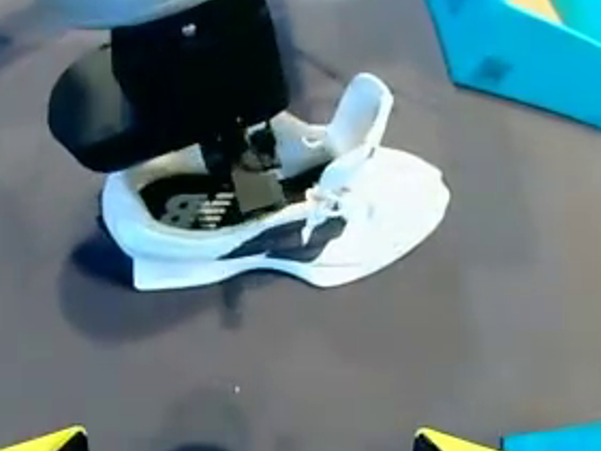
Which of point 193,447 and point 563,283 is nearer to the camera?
point 193,447

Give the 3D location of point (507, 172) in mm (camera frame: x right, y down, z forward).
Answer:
(242, -66, 485)

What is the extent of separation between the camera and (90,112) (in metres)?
0.19

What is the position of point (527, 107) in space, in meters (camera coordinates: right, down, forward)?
(0.308, -0.164, 0.543)

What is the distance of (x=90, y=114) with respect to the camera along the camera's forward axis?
188 millimetres

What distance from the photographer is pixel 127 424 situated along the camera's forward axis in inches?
12.11

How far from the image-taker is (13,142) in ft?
1.28

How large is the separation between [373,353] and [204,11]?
12.02 inches

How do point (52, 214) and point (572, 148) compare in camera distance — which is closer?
point (52, 214)

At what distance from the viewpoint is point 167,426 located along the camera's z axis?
31.3cm

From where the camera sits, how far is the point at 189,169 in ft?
1.11

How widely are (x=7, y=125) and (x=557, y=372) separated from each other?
631 millimetres

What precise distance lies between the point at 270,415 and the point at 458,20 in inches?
19.79

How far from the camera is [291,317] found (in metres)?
0.37

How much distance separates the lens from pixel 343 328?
374mm

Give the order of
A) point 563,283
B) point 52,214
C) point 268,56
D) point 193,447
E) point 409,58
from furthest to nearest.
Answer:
point 409,58 > point 563,283 > point 52,214 > point 193,447 > point 268,56

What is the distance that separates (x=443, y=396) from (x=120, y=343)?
0.28 m

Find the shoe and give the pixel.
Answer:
(274, 208)
